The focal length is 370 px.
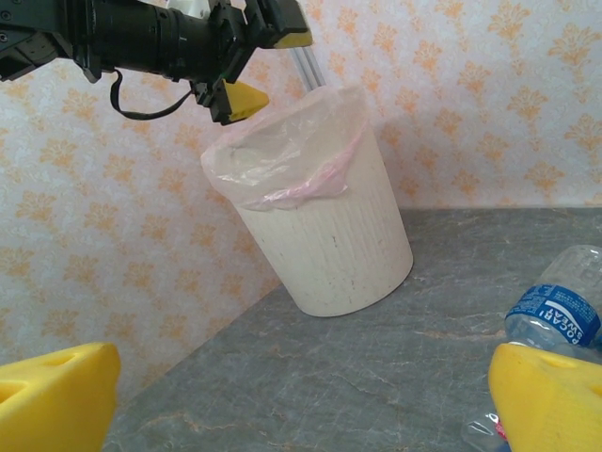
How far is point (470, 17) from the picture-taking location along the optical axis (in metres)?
0.561

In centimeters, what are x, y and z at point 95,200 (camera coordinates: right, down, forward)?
(-36.6, -4.0, 63.9)

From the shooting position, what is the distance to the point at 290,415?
423 mm

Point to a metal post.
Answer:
(306, 66)

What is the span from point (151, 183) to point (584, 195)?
0.733 meters

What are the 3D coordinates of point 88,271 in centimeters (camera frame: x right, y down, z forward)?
(-37.6, 8.5, 63.6)

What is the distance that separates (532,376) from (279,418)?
40.7cm

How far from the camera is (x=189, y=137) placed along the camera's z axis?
0.725 metres

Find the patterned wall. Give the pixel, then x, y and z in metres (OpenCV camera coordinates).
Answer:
(489, 94), at (0.304, -0.210, 0.599)

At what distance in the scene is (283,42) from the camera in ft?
1.132

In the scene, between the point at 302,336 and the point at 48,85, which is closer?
the point at 302,336

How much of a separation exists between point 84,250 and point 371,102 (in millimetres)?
630

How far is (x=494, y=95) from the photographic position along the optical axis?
0.595m

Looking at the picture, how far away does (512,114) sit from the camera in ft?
1.928

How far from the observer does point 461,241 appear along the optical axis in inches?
23.42

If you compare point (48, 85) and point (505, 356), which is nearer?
point (505, 356)

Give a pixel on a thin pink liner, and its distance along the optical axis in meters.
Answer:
(301, 184), 0.463 meters

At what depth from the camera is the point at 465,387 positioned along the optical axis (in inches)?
14.05

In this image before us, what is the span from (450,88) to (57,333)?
0.795 metres

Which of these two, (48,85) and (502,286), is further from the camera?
(48,85)
